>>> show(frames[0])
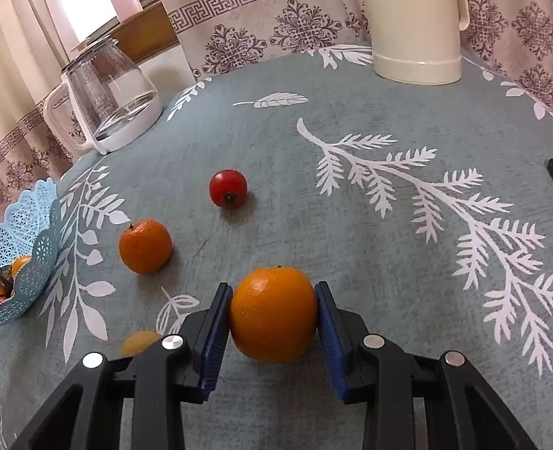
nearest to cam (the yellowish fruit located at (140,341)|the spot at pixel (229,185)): The yellowish fruit located at (140,341)
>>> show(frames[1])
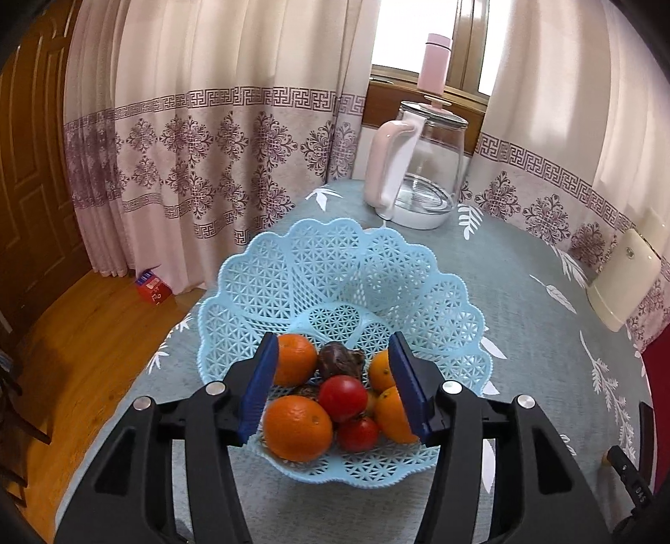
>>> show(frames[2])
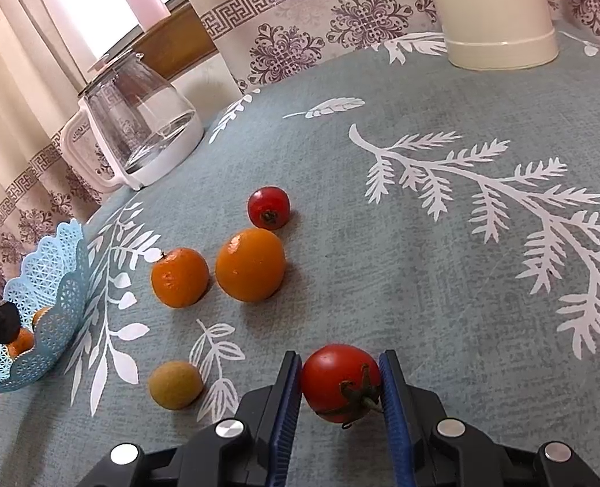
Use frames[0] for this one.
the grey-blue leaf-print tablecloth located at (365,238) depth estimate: 15.1 cm
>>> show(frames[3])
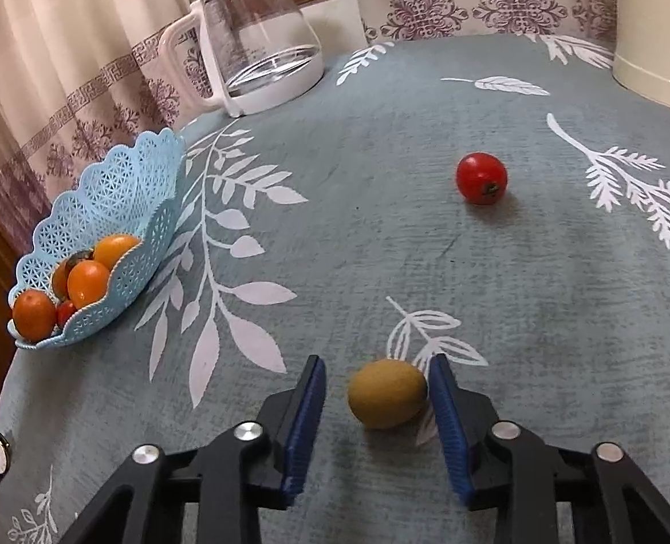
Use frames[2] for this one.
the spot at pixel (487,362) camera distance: 11.0 cm
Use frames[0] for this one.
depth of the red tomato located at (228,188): 19.1 cm
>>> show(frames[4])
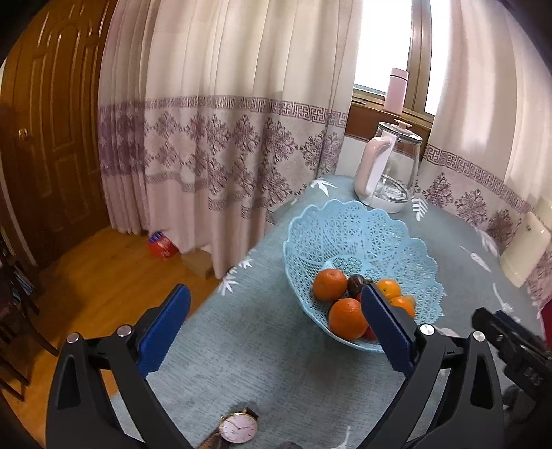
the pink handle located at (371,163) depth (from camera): 36.7 cm
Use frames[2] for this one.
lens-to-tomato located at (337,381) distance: 10.4 cm
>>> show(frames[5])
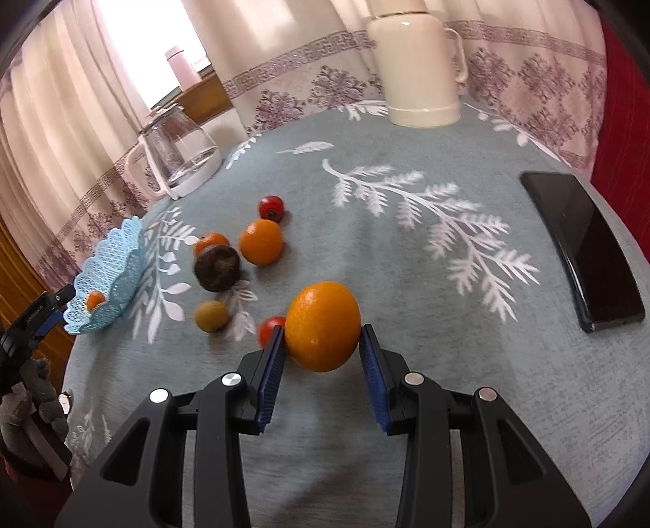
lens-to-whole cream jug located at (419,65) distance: 24.0 cm
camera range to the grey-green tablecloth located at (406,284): 15.5 cm
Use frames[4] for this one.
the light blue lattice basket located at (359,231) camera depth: 30.7 cm
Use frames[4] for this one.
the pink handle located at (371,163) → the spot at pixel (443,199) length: 40.7 cm
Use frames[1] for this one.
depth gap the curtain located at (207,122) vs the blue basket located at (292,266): 30.2 cm
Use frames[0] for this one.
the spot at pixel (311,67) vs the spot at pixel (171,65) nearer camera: The spot at pixel (311,67)
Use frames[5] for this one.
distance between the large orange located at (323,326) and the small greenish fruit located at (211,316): 11.1 cm
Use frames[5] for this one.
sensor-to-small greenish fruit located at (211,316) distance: 17.5 cm
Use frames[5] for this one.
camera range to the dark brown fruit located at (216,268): 19.7 cm
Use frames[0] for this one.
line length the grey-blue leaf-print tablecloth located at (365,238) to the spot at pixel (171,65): 61.8 cm
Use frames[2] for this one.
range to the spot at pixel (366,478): 10.2 cm
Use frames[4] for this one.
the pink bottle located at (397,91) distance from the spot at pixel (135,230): 161.5 cm
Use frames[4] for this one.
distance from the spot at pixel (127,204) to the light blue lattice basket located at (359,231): 136.6 cm
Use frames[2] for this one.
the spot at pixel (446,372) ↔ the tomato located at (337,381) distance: 4.3 cm
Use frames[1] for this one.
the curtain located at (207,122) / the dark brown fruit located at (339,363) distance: 67.4 cm
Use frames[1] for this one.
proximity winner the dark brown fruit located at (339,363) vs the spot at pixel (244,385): The spot at pixel (244,385)
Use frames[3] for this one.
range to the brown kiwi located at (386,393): 11.2 cm
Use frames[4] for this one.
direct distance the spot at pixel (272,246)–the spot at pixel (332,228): 8.9 cm
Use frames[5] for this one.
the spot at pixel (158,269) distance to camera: 29.4 cm
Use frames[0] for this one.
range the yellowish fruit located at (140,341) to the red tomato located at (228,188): 11.7 cm
